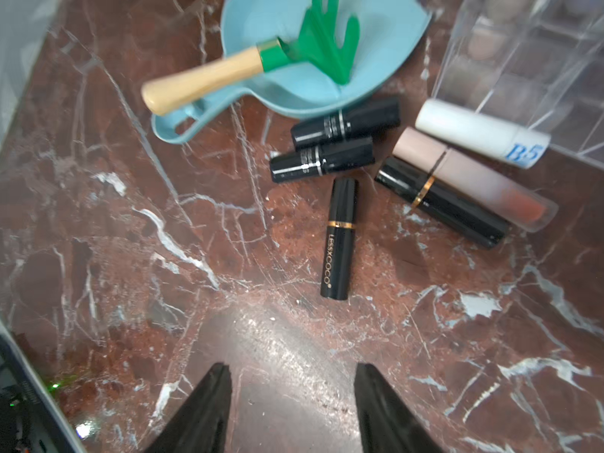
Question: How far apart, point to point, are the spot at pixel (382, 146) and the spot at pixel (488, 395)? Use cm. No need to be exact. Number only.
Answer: 16

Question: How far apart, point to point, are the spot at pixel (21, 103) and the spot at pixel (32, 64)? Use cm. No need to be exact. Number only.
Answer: 5

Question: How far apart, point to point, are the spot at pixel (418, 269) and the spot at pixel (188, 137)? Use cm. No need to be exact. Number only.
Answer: 19

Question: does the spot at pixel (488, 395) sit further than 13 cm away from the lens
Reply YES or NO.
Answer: YES.

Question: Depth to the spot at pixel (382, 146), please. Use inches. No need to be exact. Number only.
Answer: 7

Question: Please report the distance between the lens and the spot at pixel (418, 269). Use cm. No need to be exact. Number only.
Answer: 18

